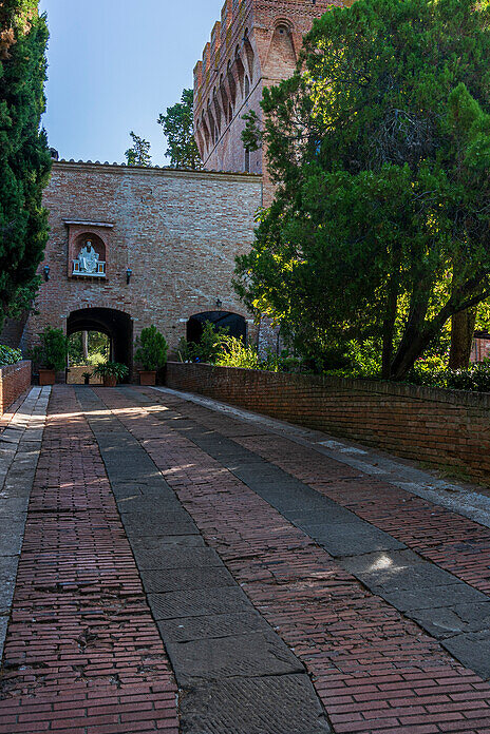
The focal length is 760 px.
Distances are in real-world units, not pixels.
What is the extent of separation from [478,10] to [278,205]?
3.59 m

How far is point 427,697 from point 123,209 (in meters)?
24.1

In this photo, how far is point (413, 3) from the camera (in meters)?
8.98

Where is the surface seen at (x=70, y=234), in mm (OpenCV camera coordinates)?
(-5801, -4417, 25216)

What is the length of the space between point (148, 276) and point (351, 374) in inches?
584

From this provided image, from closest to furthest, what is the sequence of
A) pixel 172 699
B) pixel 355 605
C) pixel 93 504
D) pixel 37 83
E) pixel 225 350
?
pixel 172 699 < pixel 355 605 < pixel 93 504 < pixel 37 83 < pixel 225 350

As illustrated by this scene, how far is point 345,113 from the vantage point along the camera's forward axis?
31.3ft

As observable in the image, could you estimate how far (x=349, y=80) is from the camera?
9553 mm

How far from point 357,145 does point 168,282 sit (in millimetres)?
17157

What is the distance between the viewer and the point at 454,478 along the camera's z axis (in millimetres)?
7525

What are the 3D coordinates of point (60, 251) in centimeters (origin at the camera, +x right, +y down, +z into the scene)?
(-610, -385, 2521)

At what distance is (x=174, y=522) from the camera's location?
6.07 meters

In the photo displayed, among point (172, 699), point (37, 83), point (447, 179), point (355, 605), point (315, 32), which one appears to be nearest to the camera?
point (172, 699)

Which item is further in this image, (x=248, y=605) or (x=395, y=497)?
(x=395, y=497)

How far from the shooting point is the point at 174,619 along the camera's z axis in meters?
4.16

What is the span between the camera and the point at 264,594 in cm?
451

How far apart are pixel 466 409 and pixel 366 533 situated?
232cm

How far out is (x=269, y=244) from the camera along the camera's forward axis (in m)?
10.7

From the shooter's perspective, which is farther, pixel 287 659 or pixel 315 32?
pixel 315 32

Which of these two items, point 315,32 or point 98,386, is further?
point 98,386

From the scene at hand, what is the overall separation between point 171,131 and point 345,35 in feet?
125

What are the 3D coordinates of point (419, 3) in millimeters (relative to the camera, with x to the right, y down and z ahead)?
(2132, -4437, 8956)

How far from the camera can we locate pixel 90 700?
331cm
